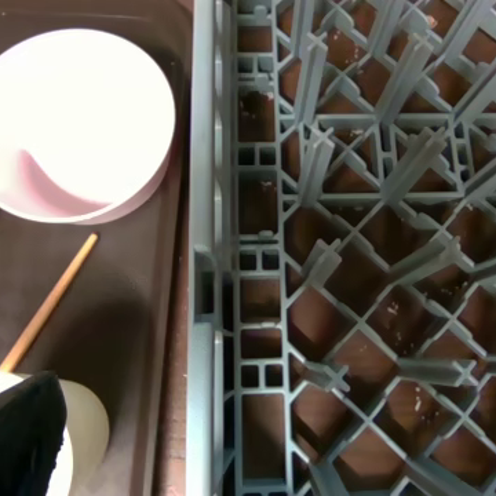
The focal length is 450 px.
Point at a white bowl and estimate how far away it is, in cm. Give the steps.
Position in the image: (75, 124)
Endpoints: (68, 29), (68, 222)
Size in the image = 222 - 29 = 193 px
True size ≈ 11.3 cm
Depth = focal length · true size / size in the image = 450 · 11.3 / 193 = 26.3 cm
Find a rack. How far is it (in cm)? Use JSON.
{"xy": [416, 207], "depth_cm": 28.8}
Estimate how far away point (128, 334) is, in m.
0.266
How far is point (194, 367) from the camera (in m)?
0.170
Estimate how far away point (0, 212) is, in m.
0.284
